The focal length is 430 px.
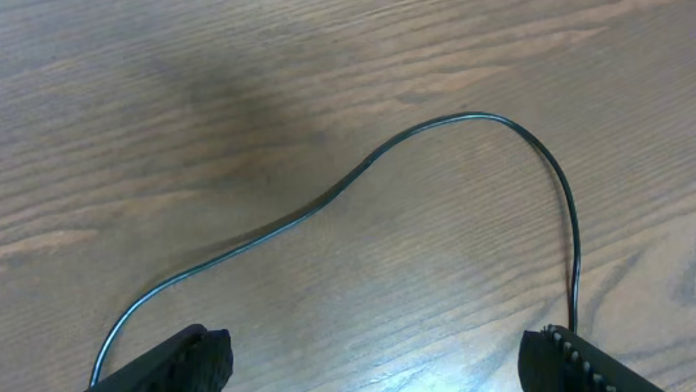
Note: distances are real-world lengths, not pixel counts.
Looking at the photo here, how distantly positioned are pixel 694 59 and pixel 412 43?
0.26 metres

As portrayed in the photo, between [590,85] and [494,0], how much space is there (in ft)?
0.37

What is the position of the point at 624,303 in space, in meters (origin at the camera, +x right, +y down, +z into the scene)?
(0.210, 0.082, 0.307)

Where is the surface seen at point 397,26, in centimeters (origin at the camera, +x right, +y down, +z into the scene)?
(4.3, -14.3, 36.0)

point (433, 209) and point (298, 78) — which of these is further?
point (298, 78)

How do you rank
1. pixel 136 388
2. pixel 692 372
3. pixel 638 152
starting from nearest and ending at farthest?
pixel 136 388, pixel 692 372, pixel 638 152

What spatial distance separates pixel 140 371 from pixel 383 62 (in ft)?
1.04

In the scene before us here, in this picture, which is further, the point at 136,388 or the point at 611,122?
the point at 611,122

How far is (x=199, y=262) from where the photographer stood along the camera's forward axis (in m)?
0.31

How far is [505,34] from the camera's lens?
361 mm

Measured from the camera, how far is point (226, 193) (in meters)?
0.32

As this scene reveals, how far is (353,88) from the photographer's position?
345mm

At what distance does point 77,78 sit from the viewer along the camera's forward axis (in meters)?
0.34

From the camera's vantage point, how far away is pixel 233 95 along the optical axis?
34.0 centimetres

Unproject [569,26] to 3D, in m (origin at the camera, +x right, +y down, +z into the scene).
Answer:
(0.198, -0.151, 0.366)

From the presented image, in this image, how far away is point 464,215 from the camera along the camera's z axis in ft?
1.05

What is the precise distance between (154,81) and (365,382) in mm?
275

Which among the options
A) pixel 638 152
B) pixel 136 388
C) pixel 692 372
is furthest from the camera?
pixel 638 152

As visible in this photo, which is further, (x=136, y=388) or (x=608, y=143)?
(x=608, y=143)

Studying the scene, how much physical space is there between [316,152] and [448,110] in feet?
0.37

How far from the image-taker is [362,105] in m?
0.34

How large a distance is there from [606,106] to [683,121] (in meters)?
0.07

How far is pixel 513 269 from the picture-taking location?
0.31 metres
